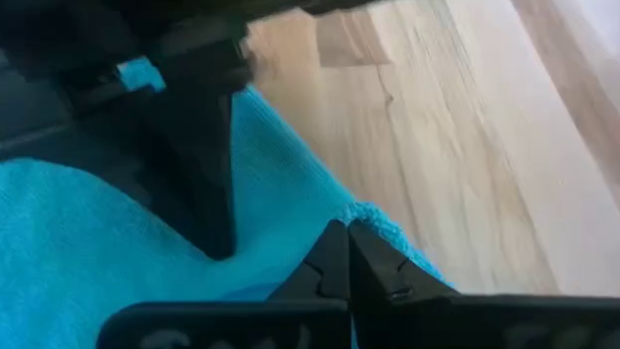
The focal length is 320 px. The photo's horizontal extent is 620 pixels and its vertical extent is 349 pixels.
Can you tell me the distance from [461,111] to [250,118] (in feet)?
0.371

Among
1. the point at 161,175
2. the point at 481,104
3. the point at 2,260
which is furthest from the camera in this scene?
the point at 481,104

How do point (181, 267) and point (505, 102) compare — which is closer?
point (181, 267)

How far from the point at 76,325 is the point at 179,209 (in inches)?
2.57

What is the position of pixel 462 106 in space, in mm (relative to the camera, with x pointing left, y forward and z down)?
(-83, 176, -37)

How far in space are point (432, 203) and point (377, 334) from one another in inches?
3.78

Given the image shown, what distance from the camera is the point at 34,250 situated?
0.449 ft

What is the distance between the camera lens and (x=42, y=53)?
82 mm

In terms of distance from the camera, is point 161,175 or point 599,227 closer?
point 161,175

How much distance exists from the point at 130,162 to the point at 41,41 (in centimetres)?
3.8

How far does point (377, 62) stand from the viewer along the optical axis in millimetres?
189

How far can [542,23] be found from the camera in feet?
0.674

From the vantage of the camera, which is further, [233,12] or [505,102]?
[505,102]

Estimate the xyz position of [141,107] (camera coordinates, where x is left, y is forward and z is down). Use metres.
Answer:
(0.049, 0.095, -0.020)

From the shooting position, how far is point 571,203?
0.152 meters

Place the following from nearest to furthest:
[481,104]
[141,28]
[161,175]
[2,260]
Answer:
1. [141,28]
2. [161,175]
3. [2,260]
4. [481,104]

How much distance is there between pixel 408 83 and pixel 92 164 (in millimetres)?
156

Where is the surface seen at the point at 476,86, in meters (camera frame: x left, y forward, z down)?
(-0.094, 0.182, -0.050)

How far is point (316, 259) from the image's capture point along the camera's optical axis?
75mm

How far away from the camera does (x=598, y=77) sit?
7.36 inches

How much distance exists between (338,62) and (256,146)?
73 millimetres

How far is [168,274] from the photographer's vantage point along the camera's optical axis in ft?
0.443

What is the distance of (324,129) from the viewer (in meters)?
0.168
